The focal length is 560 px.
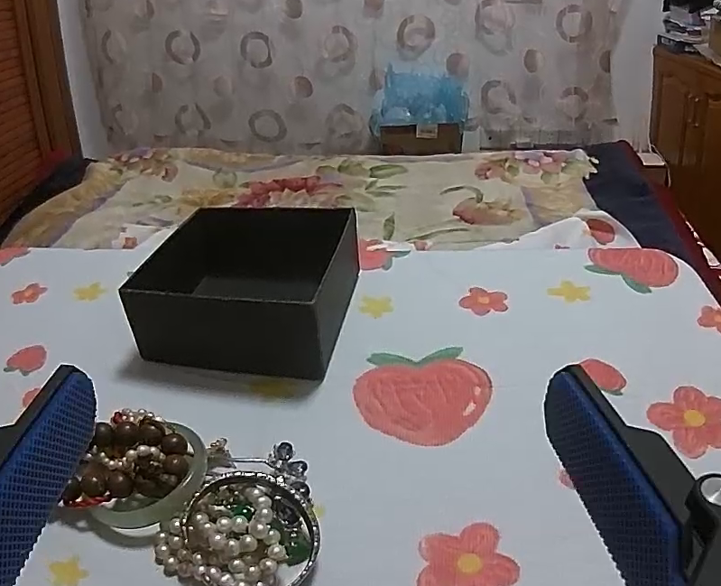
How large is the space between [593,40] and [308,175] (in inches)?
52.24

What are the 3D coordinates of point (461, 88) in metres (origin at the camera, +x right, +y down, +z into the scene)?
(0.401, -0.781, 2.024)

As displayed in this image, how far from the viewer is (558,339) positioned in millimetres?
348

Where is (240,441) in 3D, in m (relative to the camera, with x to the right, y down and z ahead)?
(-0.064, 0.082, 0.293)

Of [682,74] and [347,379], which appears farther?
[682,74]

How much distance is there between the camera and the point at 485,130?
6.990 ft

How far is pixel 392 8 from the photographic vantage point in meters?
1.936

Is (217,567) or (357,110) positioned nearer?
(217,567)

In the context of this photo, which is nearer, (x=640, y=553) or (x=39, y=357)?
(x=640, y=553)

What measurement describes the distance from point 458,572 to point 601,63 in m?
2.170

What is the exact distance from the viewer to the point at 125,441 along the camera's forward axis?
26.5cm

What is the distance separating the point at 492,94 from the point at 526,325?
1.914m

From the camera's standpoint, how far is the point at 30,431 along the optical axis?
8.0 centimetres

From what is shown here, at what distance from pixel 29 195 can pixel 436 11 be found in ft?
5.225

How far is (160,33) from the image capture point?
6.610ft

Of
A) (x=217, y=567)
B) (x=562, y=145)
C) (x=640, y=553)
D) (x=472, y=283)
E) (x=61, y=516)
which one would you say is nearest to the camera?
(x=640, y=553)

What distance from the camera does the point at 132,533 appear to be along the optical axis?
237 millimetres

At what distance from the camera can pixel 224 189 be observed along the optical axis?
1.390 meters

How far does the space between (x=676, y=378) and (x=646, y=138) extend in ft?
7.110

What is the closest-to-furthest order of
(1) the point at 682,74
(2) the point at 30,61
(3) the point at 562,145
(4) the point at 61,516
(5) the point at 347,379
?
(4) the point at 61,516 → (5) the point at 347,379 → (2) the point at 30,61 → (1) the point at 682,74 → (3) the point at 562,145

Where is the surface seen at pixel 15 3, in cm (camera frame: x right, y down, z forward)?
(-87.2, -71.0, 106.4)

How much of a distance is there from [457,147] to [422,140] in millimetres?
138

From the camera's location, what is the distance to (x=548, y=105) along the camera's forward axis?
203.0 centimetres
